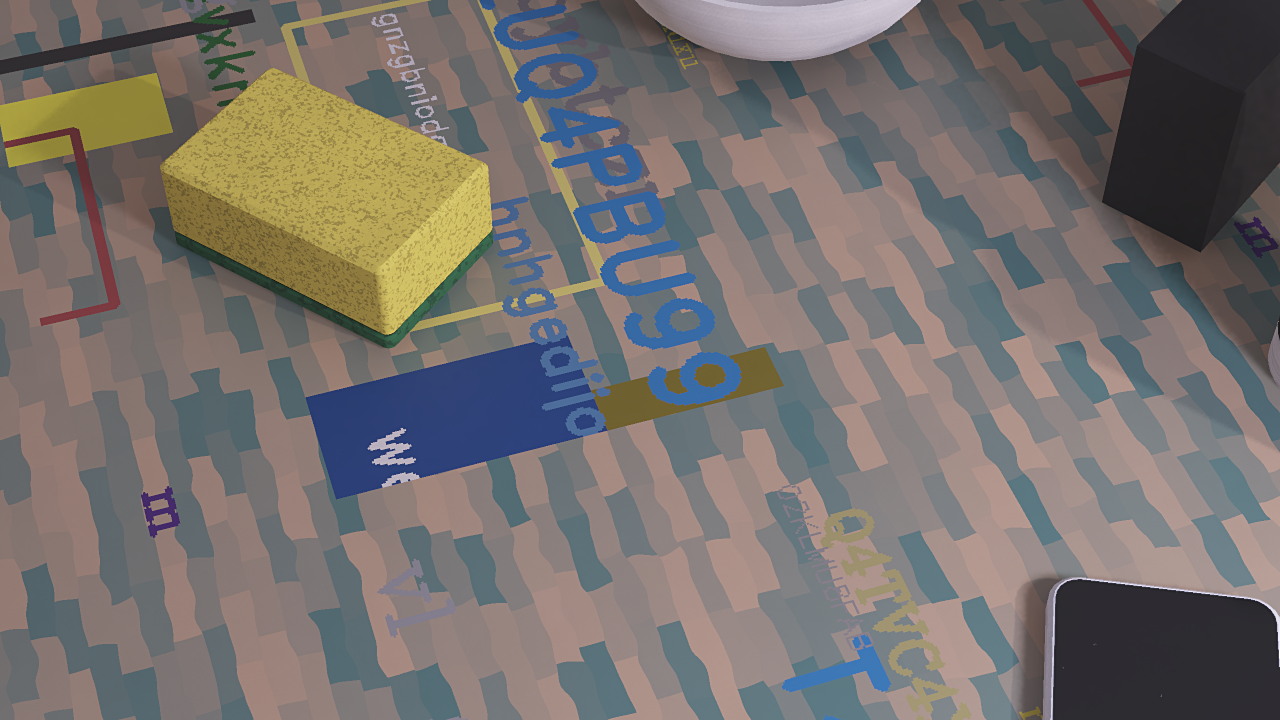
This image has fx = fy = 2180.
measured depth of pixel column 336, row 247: 0.71 m
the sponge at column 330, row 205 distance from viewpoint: 0.73 m
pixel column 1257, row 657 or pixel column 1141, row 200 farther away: pixel column 1141, row 200
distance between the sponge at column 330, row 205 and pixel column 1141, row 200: 0.28 m
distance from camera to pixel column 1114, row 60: 0.84 m
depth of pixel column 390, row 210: 0.73 m
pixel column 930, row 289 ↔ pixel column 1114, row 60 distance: 0.15 m
